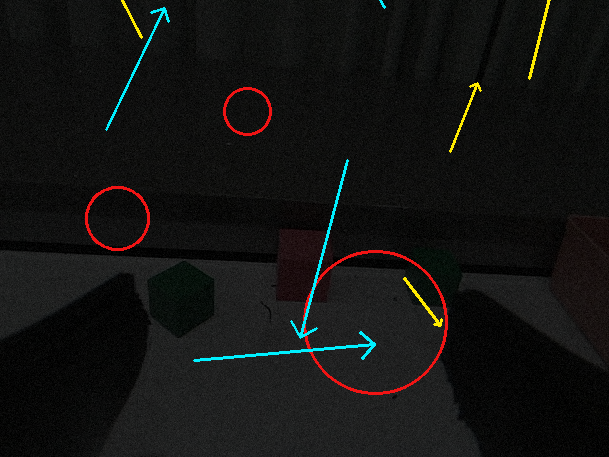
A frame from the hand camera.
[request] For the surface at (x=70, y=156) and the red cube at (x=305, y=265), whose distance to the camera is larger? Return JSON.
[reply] {"value": "surface at (x=70, y=156)"}
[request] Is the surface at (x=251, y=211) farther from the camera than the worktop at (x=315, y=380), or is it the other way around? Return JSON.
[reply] {"value": "surface at (x=251, y=211)"}
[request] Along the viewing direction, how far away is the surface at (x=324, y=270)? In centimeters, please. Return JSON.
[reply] {"value_cm": 51.4}
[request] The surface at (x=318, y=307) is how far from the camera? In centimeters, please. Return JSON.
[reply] {"value_cm": 53.0}
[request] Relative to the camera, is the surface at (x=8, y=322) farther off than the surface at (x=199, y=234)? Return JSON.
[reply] {"value": false}
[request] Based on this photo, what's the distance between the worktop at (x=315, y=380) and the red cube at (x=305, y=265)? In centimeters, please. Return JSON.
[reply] {"value_cm": 12.0}
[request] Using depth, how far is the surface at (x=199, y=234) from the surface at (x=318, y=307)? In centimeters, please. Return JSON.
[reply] {"value_cm": 17.2}
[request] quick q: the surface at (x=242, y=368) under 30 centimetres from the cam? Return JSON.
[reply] {"value": false}
